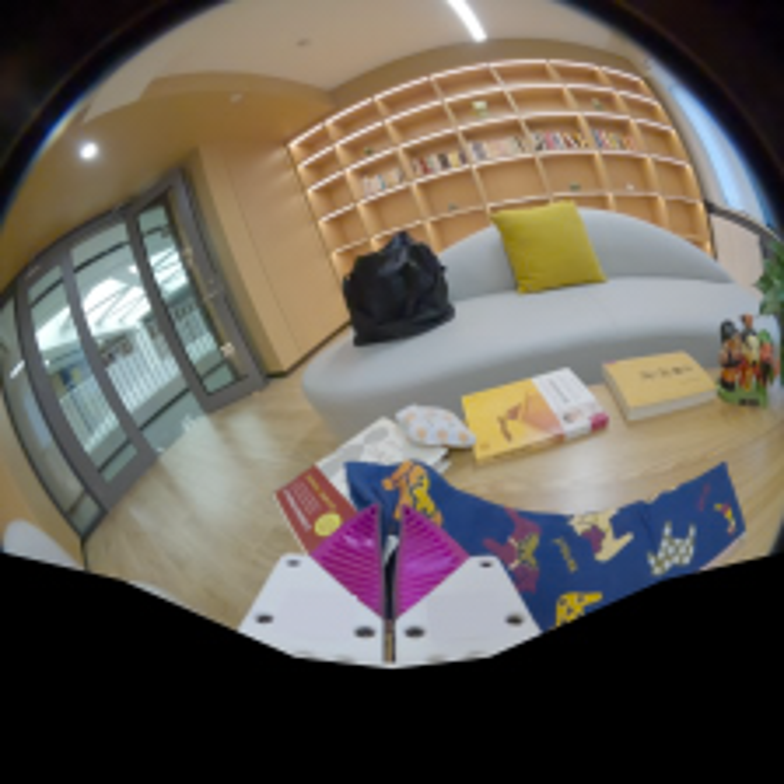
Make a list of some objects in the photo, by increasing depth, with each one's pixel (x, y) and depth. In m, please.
red booklet: [309, 502], 0.380 m
yellow book: [551, 407], 0.406 m
white paper: [383, 442], 0.442 m
black bag: [397, 292], 0.951 m
yellow pillow: [544, 246], 1.013 m
gray sofa: [474, 274], 1.224 m

